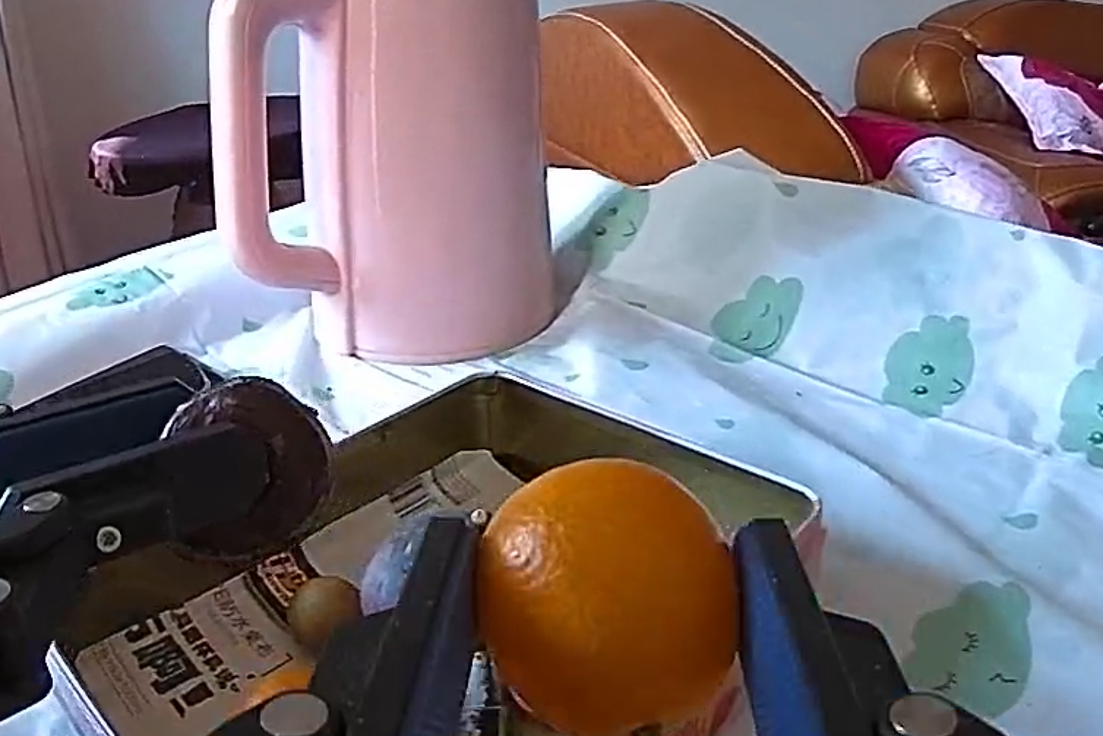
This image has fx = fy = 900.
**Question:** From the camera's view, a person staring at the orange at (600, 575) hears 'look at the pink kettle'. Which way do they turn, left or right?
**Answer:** left

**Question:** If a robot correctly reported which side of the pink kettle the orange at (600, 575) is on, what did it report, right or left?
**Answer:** right

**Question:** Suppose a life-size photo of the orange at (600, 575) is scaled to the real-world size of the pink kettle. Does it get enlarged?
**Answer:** yes

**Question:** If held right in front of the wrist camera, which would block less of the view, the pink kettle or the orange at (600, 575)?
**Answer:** the orange

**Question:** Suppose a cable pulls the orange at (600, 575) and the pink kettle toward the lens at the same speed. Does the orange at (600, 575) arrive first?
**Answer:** yes

